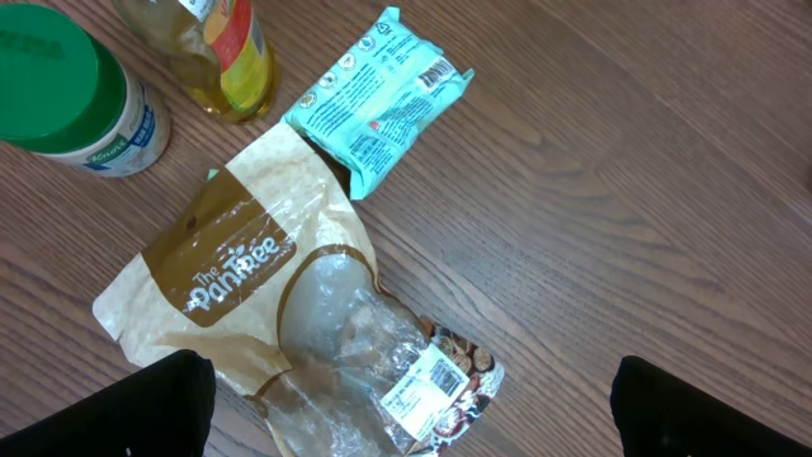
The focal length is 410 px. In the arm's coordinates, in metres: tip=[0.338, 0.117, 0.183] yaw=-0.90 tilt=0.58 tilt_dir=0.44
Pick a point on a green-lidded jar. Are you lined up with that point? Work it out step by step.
Green-lidded jar: at (83, 114)
Where the gripper would land: (366, 313)
Error right in the image ≈ -0.139 m
Error up in the image ≈ 0.097 m
Image right, in the arm's axes = (cos(yaw), sin(yaw)) = (cos(-0.90), sin(-0.90)) = (0.622, -0.783)
Image up, in the arm's axes = (-sin(yaw), cos(yaw)) = (0.783, 0.622)
Move = error right × image right + error up × image up = -0.139 × (0.622, -0.783) + 0.097 × (0.783, 0.622) = (-0.011, 0.169) m
Goal = tip + move = (0.338, 0.117) + (-0.011, 0.169) = (0.327, 0.286) m
Distance to move = √((-0.011)² + 0.169²) = 0.169 m
Lined up (within 0.02 m)? 0.169 ≥ 0.02, so no
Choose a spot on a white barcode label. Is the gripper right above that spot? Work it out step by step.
White barcode label: at (429, 387)
Where the gripper would land: (366, 313)
Error right in the image ≈ 0.039 m
Error up in the image ≈ -0.045 m
Image right, in the arm's axes = (cos(yaw), sin(yaw)) = (cos(-0.90), sin(-0.90)) = (0.622, -0.783)
Image up, in the arm's axes = (-sin(yaw), cos(yaw)) = (0.783, 0.622)
Move = error right × image right + error up × image up = 0.039 × (0.622, -0.783) + (-0.045) × (0.783, 0.622) = (-0.011, -0.059) m
Goal = tip + move = (0.338, 0.117) + (-0.011, -0.059) = (0.327, 0.058) m
Distance to move = √((-0.011)² + (-0.059)²) = 0.060 m
Lined up (within 0.02 m)? 0.060 ≥ 0.02, so no
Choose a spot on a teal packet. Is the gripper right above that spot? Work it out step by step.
Teal packet: at (364, 112)
Where the gripper would land: (366, 313)
Error right in the image ≈ -0.003 m
Error up in the image ≈ 0.130 m
Image right, in the arm's axes = (cos(yaw), sin(yaw)) = (cos(-0.90), sin(-0.90)) = (0.622, -0.783)
Image up, in the arm's axes = (-sin(yaw), cos(yaw)) = (0.783, 0.622)
Move = error right × image right + error up × image up = -0.003 × (0.622, -0.783) + 0.130 × (0.783, 0.622) = (0.100, 0.083) m
Goal = tip + move = (0.338, 0.117) + (0.100, 0.083) = (0.438, 0.200) m
Distance to move = √(0.100² + 0.083²) = 0.130 m
Lined up (within 0.02 m)? 0.130 ≥ 0.02, so no
